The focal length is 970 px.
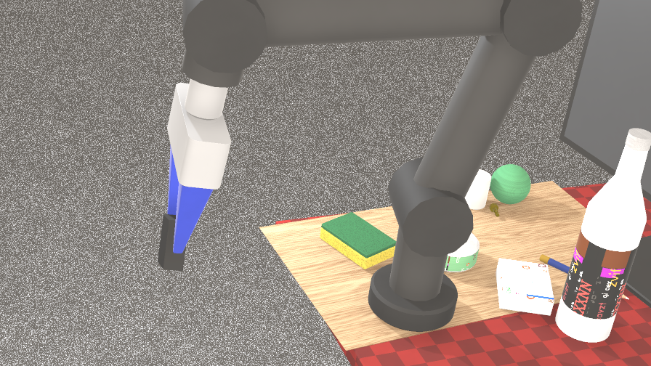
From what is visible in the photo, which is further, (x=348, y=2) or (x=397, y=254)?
(x=397, y=254)

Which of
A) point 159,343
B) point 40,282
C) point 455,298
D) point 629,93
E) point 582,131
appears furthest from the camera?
point 40,282

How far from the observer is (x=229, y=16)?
1.041 meters

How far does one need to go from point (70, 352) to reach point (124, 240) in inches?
18.77

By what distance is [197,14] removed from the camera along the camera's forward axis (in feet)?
3.398

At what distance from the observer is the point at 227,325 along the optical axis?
238.5 cm

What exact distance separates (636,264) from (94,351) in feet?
4.264

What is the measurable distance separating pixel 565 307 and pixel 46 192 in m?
1.889

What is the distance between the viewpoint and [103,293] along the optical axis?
2441 millimetres

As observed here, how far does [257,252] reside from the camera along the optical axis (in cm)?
267.3

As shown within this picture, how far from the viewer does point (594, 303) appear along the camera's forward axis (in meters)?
1.285

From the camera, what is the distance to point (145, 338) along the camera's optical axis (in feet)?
7.583

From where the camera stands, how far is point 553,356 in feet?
4.204

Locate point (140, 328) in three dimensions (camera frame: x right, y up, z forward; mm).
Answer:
(-447, -352, 2339)

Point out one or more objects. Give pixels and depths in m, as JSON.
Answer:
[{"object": "cylinder", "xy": [479, 190], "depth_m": 1.571}, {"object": "box", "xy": [168, 245], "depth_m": 1.217}, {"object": "ball", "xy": [510, 184], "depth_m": 1.576}]

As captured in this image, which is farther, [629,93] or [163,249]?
[629,93]

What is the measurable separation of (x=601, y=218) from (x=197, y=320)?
1.367 meters

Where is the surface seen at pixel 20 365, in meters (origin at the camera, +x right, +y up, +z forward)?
(-0.687, -0.412, 2.183)
